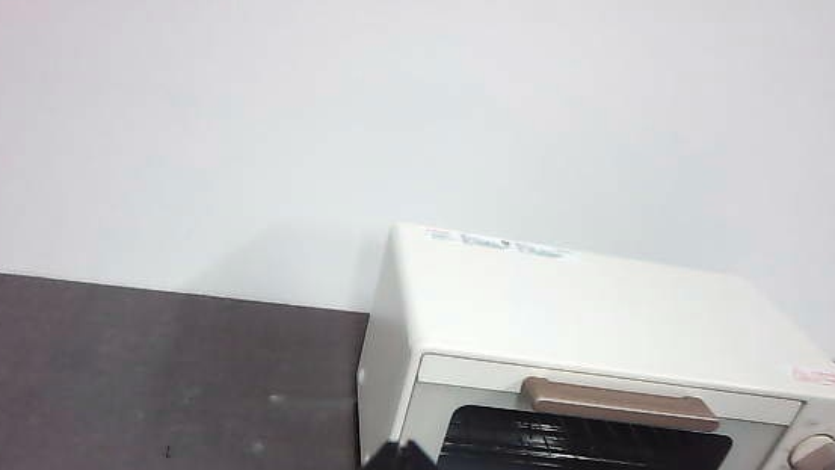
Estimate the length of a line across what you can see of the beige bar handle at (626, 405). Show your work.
True size ≈ 13.7 cm
Edges: (523, 392), (716, 417)
Size in pixels = √((716 - 523)² + (417 - 392)²) = 195 px
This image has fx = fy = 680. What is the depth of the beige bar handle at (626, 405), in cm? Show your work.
Distance from the camera = focal length · true size / size in pixels = 680 · 13.7 / 195 = 47.8 cm
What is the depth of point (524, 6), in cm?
68.7
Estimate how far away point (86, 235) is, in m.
0.755
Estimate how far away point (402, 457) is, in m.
0.122
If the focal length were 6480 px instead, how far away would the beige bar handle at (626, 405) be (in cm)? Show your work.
Distance from the camera = focal length · true size / size in pixels = 6480 · 13.7 / 195 = 455.3 cm
